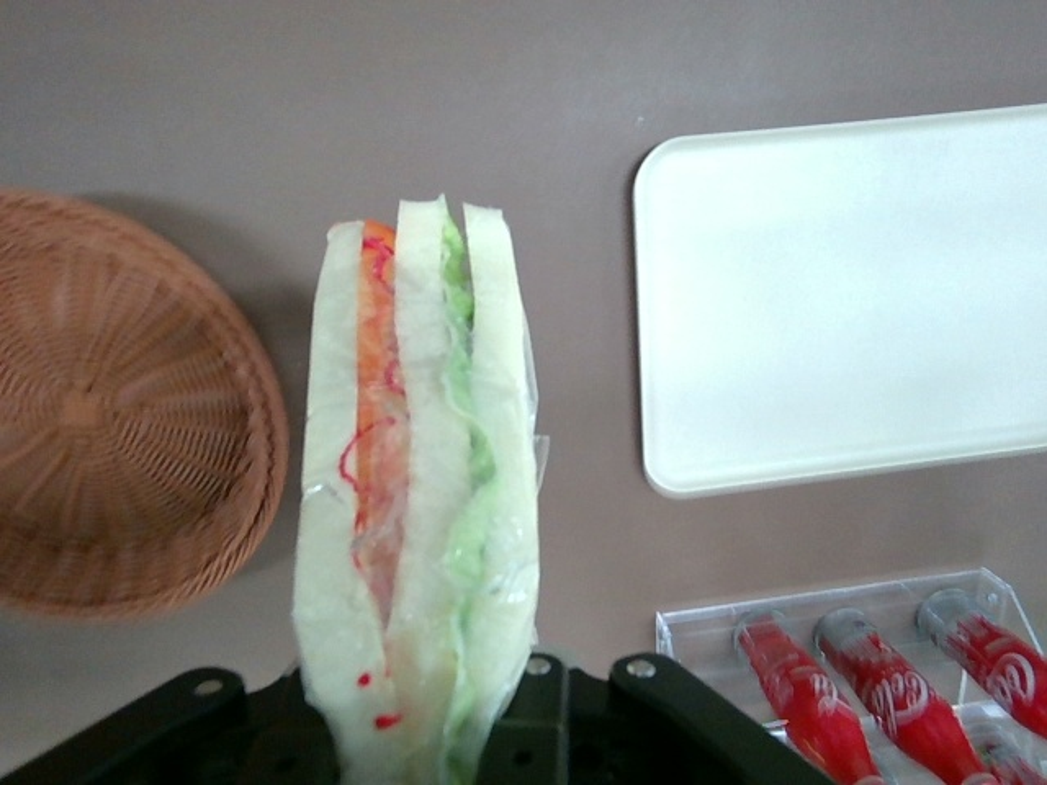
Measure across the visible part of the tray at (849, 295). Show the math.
Real span: about 27.3 cm
Edge pixels: (830, 125), (861, 473)
Span in pixels = sqrt((861 - 830)^2 + (473 - 125)^2) = 349 px
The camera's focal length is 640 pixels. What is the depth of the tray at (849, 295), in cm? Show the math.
Depth = focal length * real span / span in pixels = 640 * 27.3 / 349 = 50.1 cm
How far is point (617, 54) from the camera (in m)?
0.421
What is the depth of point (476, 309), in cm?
11.9
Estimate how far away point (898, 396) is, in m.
0.502
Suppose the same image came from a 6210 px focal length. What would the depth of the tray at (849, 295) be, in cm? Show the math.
Depth = focal length * real span / span in pixels = 6210 * 27.3 / 349 = 485.8 cm
